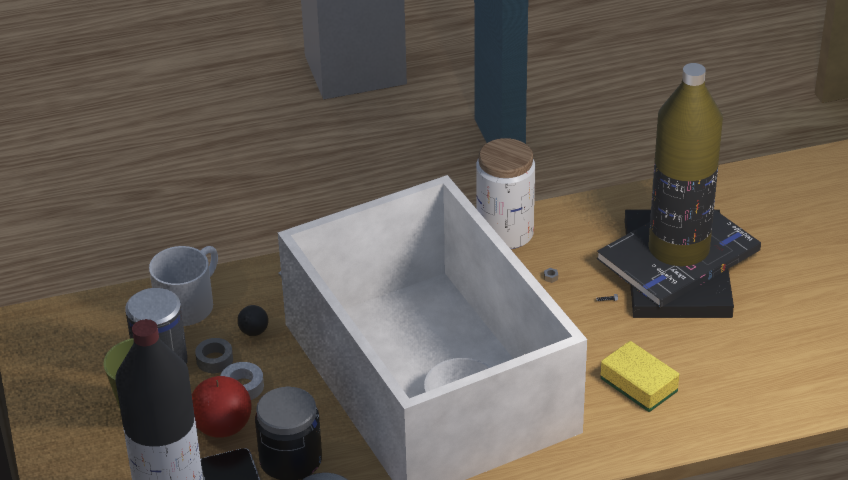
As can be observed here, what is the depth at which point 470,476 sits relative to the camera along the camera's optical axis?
2560 mm

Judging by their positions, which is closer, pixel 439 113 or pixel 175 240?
pixel 175 240

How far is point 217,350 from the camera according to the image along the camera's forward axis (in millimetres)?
2746

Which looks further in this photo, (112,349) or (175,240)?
(175,240)

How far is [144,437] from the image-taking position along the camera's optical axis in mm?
2393

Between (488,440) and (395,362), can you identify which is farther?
(395,362)

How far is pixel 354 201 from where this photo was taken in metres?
4.240

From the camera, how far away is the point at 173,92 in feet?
14.939

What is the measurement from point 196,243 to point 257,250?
132mm

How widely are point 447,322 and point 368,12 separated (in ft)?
5.706

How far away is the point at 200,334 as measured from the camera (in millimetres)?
2778

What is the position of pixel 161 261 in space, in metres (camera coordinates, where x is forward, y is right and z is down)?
(2.802, -0.372, 0.030)

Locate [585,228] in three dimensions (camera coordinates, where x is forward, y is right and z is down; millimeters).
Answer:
(2937, 240, -17)

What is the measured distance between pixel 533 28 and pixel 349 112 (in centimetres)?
53.8

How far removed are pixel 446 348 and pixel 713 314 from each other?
1.246ft

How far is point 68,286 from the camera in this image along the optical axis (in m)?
4.049

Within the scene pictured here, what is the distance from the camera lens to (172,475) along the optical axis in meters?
2.439

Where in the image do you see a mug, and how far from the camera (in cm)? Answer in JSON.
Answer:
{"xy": [186, 279], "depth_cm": 284.1}

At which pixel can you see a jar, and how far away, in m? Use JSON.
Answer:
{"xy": [288, 433], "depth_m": 2.504}
